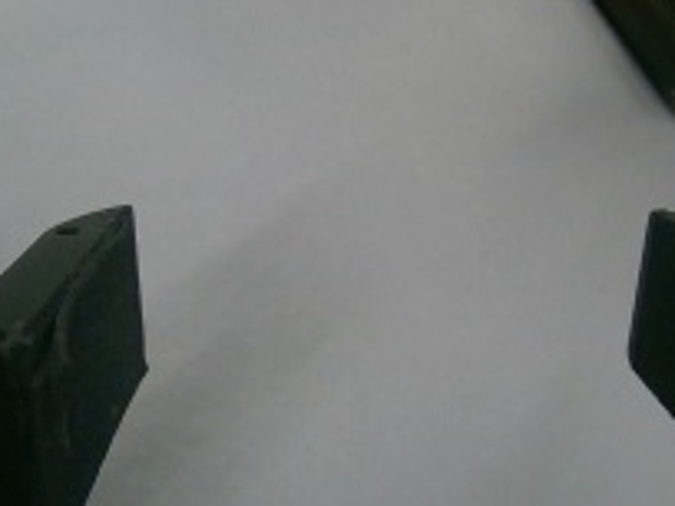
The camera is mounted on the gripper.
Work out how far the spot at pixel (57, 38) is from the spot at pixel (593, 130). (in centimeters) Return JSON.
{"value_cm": 16.2}
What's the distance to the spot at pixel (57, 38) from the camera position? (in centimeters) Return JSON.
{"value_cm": 17.1}
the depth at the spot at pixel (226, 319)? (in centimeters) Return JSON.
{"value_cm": 15.4}
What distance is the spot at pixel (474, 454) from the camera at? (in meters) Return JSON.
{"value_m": 0.162}
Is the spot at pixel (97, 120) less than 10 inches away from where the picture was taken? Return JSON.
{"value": true}
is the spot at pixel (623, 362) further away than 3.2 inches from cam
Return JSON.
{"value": true}
